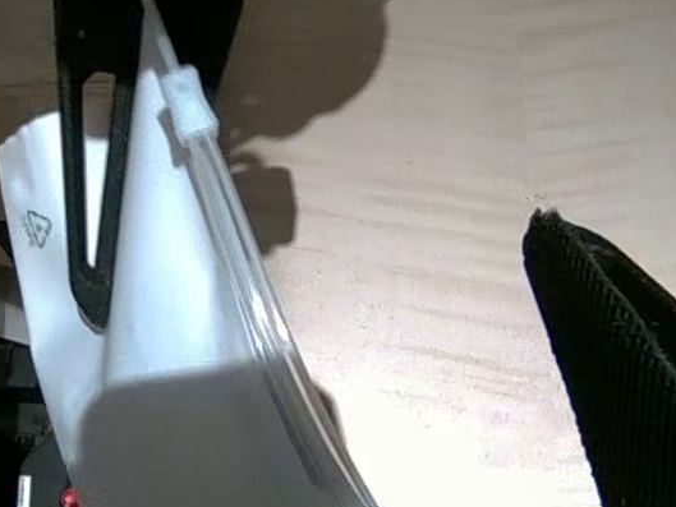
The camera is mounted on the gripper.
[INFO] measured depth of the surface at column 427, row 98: 0.375 metres.
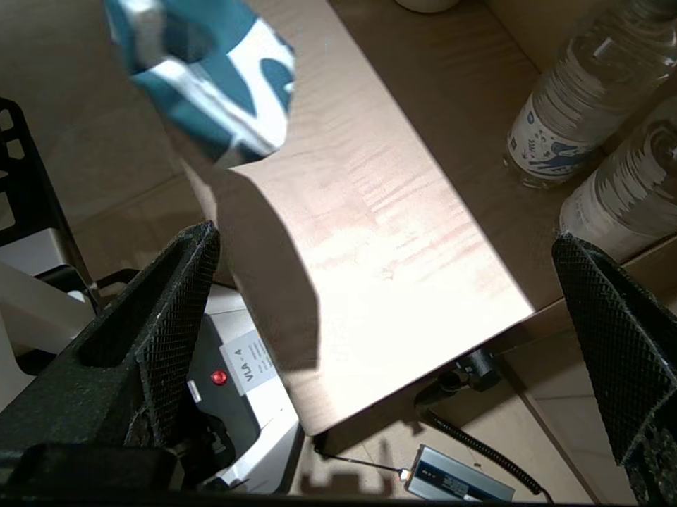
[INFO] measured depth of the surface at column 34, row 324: 0.391 metres.
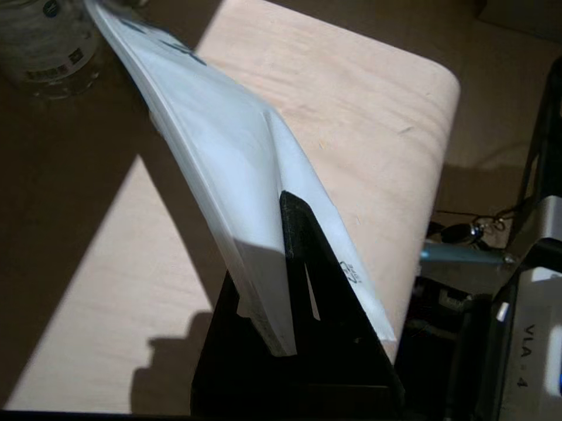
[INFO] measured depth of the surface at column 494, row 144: 1.217 metres.
